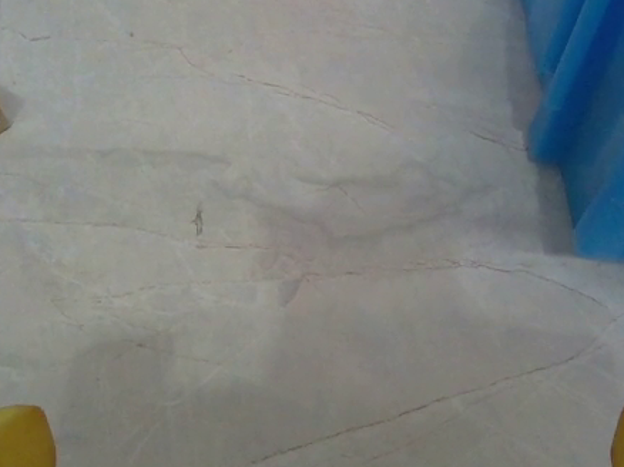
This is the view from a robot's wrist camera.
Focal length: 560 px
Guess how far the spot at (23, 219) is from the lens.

The spot at (23, 219) sits about 19.3 cm away.

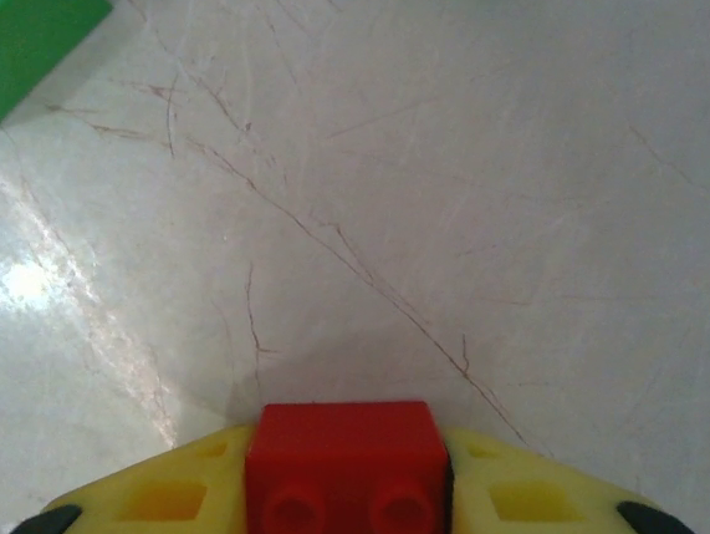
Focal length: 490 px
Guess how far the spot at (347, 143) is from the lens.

The spot at (347, 143) sits about 8.7 cm away.

